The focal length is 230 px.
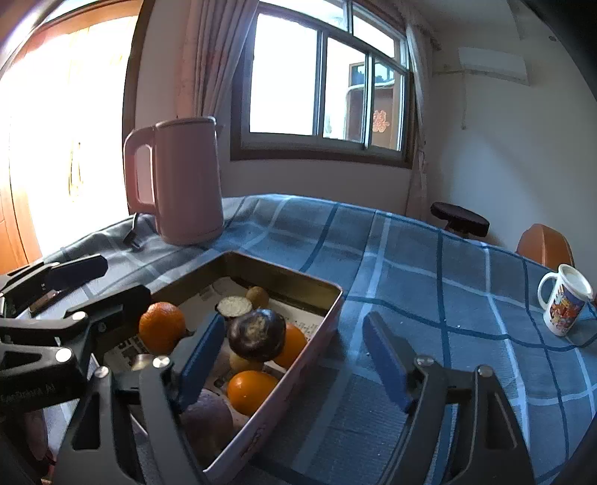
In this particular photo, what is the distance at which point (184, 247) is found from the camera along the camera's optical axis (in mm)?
373

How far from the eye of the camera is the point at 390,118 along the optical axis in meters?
1.798

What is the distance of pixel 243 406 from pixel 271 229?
33.0 centimetres

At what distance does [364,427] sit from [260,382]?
8.5 cm

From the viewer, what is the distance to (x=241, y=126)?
103.2 centimetres

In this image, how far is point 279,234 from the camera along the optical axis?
0.410 metres

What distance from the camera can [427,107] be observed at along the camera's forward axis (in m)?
1.639

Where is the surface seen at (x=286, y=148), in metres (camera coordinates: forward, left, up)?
(1.233, 0.028, 0.623)

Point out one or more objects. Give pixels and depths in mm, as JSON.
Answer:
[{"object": "dark purple fruit", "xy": [257, 334], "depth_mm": 137}]

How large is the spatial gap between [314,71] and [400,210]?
63.90 inches

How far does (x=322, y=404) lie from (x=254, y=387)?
0.189 feet

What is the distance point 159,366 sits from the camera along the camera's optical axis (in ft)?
0.220

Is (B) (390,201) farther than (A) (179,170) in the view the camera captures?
Yes

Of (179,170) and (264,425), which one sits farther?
(179,170)

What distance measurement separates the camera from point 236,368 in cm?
15.5

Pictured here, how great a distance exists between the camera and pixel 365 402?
146 millimetres

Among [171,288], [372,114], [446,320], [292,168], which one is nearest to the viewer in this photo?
[171,288]

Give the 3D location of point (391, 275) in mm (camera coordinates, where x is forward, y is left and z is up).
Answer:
(306, -145, -28)
